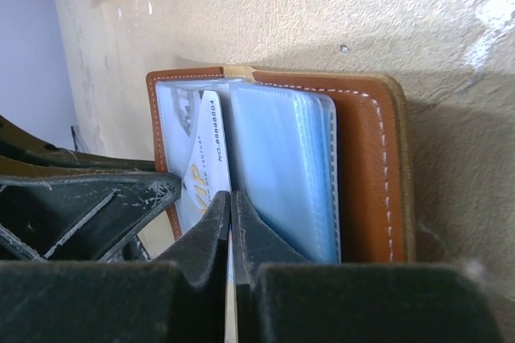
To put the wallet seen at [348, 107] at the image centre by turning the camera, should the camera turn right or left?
right
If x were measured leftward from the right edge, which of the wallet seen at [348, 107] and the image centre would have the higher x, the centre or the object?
the centre
